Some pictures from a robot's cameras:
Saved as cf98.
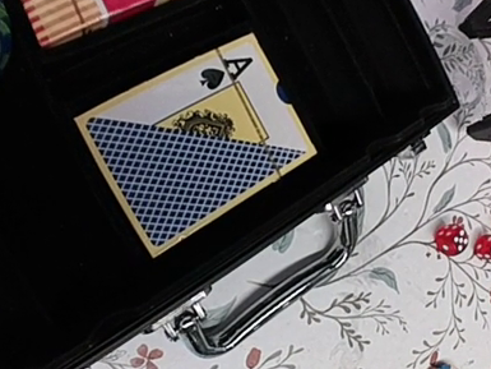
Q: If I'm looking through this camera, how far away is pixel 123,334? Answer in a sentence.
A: It's 15.6 cm away.
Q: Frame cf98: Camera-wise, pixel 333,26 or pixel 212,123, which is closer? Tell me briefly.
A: Looks like pixel 212,123.
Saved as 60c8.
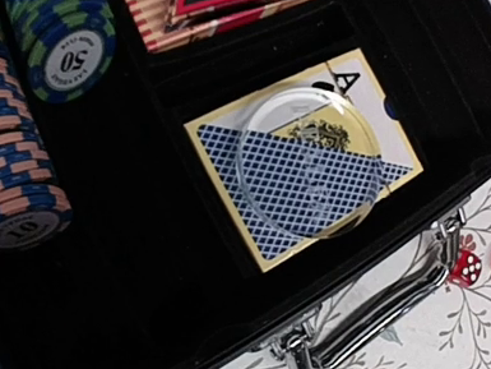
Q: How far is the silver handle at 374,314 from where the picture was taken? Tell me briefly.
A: 19.3 cm or so.
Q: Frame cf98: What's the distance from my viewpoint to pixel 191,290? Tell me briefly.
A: Depth: 16.7 cm.
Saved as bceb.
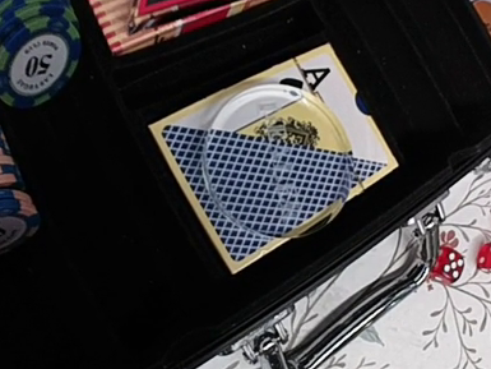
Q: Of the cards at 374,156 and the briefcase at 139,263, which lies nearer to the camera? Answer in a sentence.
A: Pretty sure it's the briefcase.
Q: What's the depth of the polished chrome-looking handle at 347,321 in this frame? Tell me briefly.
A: Maybe 18.8 cm.
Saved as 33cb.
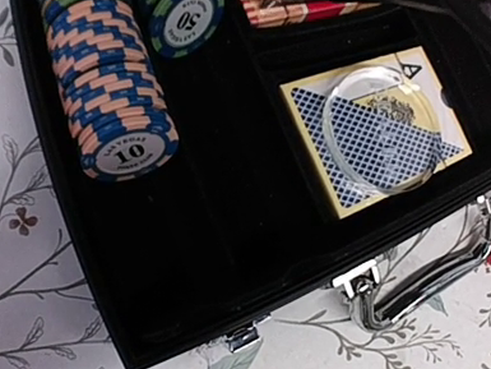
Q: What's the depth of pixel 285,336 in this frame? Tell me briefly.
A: Depth: 19.0 cm.
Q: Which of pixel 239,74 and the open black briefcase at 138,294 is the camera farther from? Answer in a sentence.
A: Pixel 239,74 is the farther one.
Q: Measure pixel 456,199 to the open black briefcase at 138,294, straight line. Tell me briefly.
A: Around 14.9 cm.
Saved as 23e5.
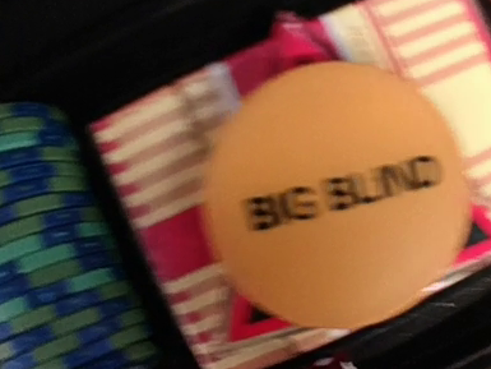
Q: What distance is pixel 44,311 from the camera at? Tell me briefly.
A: Roughly 7.6 cm.
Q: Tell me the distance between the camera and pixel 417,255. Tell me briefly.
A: Somewhere near 7.3 cm.
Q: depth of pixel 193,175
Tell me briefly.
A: 8.9 cm from the camera.
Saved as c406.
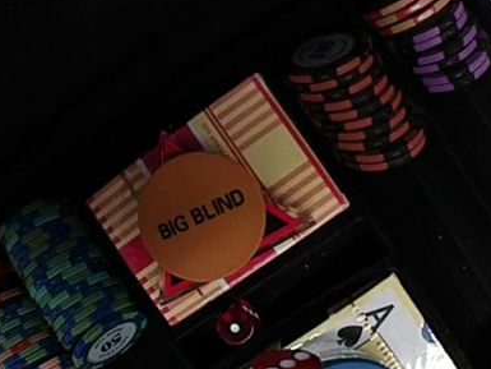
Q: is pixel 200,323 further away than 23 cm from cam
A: nope
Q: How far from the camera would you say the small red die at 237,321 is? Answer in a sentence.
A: That's 17.9 cm.
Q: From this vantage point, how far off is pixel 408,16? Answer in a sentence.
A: The camera is 15.1 cm from pixel 408,16.
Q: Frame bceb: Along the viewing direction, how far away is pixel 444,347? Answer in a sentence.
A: It's 20.9 cm away.
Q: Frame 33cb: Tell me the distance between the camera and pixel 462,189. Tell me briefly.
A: About 18.5 cm.
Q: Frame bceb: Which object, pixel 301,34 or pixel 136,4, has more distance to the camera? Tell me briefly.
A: Looks like pixel 301,34.
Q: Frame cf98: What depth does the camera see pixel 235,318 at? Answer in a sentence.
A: I'd say 20.8 cm.
